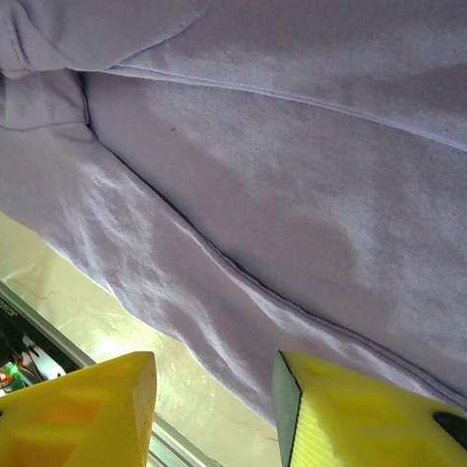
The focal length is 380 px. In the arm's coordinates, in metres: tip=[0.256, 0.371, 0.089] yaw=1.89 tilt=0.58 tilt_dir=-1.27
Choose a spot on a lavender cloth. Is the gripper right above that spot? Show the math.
Lavender cloth: pixel (278, 174)
Where the gripper would land: (317, 252)
Offset right in the image ≈ -0.018 m
Offset up in the image ≈ 0.028 m
Image right, in the arm's axes = (cos(yaw), sin(yaw)) = (cos(1.89), sin(1.89)) = (-0.314, 0.949)
Image up, in the arm's axes = (-sin(yaw), cos(yaw)) = (-0.949, -0.314)
Move = offset right * image right + offset up * image up = -0.018 * (-0.314, 0.949) + 0.028 * (-0.949, -0.314) = (-0.021, -0.026) m
Target = tip + move = (0.256, 0.371) + (-0.021, -0.026) = (0.235, 0.345) m
Distance to move = sqrt((-0.021)^2 + (-0.026)^2) = 0.033 m
Lined up (within 0.02 m)? 0.033 >= 0.02, so no
